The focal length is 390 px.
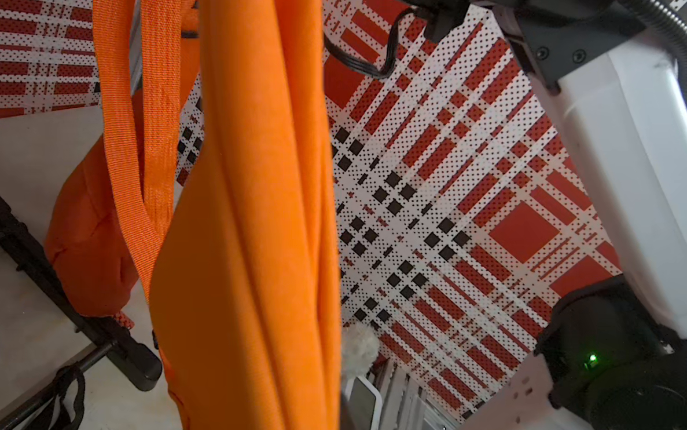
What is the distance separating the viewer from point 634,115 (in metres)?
0.211

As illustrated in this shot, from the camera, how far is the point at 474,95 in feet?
1.894

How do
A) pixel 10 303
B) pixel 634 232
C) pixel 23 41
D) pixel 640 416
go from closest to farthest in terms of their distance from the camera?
pixel 634 232
pixel 640 416
pixel 10 303
pixel 23 41

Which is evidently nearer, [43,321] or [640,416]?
[640,416]

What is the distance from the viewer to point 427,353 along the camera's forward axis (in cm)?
73.7

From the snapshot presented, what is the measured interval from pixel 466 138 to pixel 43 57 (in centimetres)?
69.3

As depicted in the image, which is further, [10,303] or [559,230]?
[559,230]

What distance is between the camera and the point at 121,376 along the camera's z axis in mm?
441

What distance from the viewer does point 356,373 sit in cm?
58.1

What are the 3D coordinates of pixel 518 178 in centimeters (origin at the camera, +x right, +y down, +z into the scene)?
(25.3, -5.1, 59.6)

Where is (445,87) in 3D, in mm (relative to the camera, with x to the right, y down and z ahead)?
(148, -177, 584)

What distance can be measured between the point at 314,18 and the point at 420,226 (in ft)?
2.016

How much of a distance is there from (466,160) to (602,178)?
1.272ft

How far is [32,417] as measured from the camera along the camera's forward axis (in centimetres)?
36.2

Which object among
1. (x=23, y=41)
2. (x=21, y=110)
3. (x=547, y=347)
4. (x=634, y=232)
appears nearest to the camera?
(x=634, y=232)

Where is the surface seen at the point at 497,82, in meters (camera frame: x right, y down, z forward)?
(0.213, -0.175, 0.563)

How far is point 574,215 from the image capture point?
59.2cm

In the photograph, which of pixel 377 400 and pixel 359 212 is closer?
pixel 377 400

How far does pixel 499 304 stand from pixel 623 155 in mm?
486

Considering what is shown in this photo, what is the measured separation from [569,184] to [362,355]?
0.370 metres

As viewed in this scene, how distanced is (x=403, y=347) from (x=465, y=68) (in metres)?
0.468

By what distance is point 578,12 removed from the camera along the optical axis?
0.612 feet

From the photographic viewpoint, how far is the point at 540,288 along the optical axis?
63.9 cm
